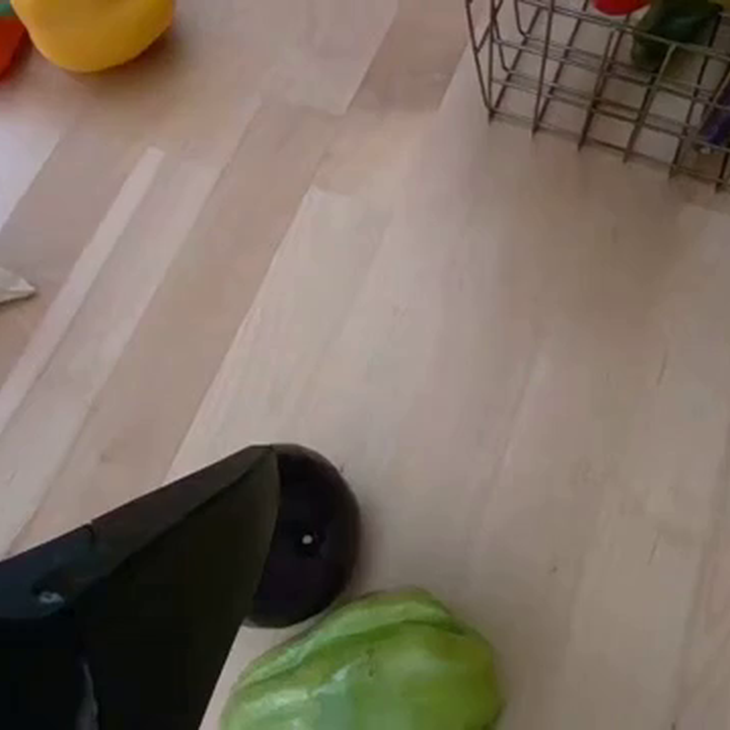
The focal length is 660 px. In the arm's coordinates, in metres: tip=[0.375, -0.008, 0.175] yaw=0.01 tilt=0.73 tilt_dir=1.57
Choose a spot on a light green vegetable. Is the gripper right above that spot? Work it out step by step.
Light green vegetable: at (368, 666)
Going straight down, the gripper lands at: (457, 574)
Offset right in the picture ~ -0.032 m
Offset up in the picture ~ -0.034 m
Picture right, in the arm's axes = (cos(yaw), sin(yaw)) = (cos(0.01), sin(0.01)) = (1.000, 0.010)
Picture up, in the arm's axes = (-sin(yaw), cos(yaw)) = (-0.010, 1.000)
Move = offset right * picture right + offset up * picture up = -0.032 * (1.000, 0.010) + (-0.034) * (-0.010, 1.000) = (-0.032, -0.034) m
Target = tip + move = (0.375, -0.008) + (-0.032, -0.034) = (0.343, -0.042) m
Length of the move = sqrt((-0.032)**2 + (-0.034)**2) = 0.047 m
Lined up (within 0.02 m)? 0.047 >= 0.02, so no
